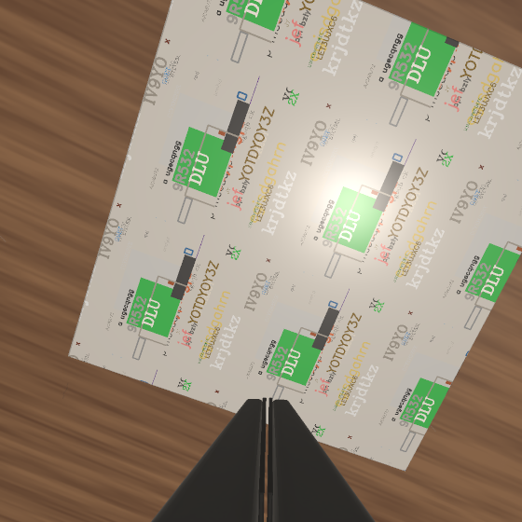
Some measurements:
How far vertically does the box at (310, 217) sit from the gripper's forward line, in the gripper's own frame? -> up by 1.6 in
If I want the fingers aimed exactly at point (38, 208), how do I shift them without going forward? -> left by 5.0 in, up by 1.6 in
Up-down offset from the TCP line to point (94, 0), per the wrist camera? -> up by 5.7 in
Which way is the box from the fingertips, left or right, and how far? -> right by 0.8 in
Measure the gap from the fingertips to point (212, 388). -> 4.8 in
Please say if point (94, 0) is on the left or right of the tool. -> left
In the approach direction, what's the distance between the fingertips and the box? -> 4.3 in
